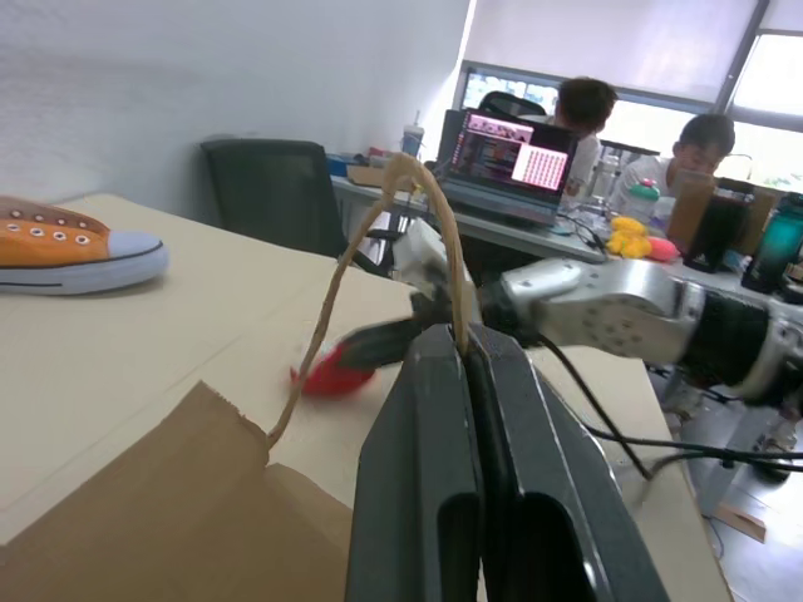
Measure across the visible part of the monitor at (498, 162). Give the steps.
Physical size ≈ 31.9 cm
Edge pixels: (453, 151), (567, 179)
Size in pixels = sqrt((567 - 453)^2 + (179 - 151)^2) = 117 px
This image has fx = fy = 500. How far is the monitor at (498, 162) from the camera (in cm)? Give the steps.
Distance from the camera = focal length * physical size / size in pixels = 500 * 31.9 / 117 = 136.3 cm
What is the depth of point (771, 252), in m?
1.06
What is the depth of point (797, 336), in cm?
32.7
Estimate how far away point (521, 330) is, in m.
0.36
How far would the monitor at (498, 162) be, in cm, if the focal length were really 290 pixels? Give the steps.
Distance from the camera = focal length * physical size / size in pixels = 290 * 31.9 / 117 = 79.1 cm
